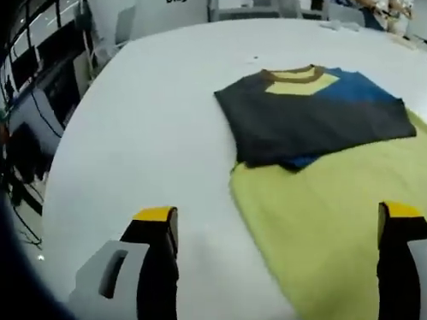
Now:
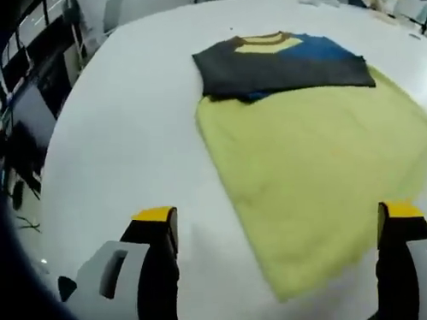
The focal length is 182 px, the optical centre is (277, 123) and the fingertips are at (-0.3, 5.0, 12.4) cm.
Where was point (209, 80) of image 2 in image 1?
[242, 137]
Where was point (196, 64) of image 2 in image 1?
[221, 107]
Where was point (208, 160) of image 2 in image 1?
[249, 242]
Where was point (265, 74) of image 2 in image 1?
[307, 129]
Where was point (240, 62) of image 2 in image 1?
[274, 109]
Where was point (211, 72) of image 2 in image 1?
[243, 122]
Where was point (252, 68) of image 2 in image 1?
[289, 118]
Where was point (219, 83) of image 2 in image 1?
[255, 142]
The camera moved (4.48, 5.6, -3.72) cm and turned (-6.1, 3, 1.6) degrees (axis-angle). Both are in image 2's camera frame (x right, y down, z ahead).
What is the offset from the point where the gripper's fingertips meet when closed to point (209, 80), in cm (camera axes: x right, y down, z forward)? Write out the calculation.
Same point in image 1: (242, 137)
Lens distortion: too large to triangulate
Depth ≈ 24.8 cm
Right of the camera ≈ -9.9 cm
Down from the camera ≈ -6.3 cm
From the fingertips = (right, down, depth) − fingertips = (-9.9, -6.3, 24.8) − (-0.3, 5.0, 12.4) = (-9.6, -11.3, 12.4) cm
Between the fingers? no
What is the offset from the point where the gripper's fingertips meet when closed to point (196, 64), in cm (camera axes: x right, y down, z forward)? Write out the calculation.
Same point in image 1: (221, 107)
Lens distortion: too large to triangulate
Depth ≈ 28.9 cm
Right of the camera ≈ -14.3 cm
Down from the camera ≈ -10.5 cm
From the fingertips = (right, down, depth) − fingertips = (-14.3, -10.5, 28.9) − (-0.3, 5.0, 12.4) = (-14.0, -15.5, 16.5) cm
Between the fingers? no
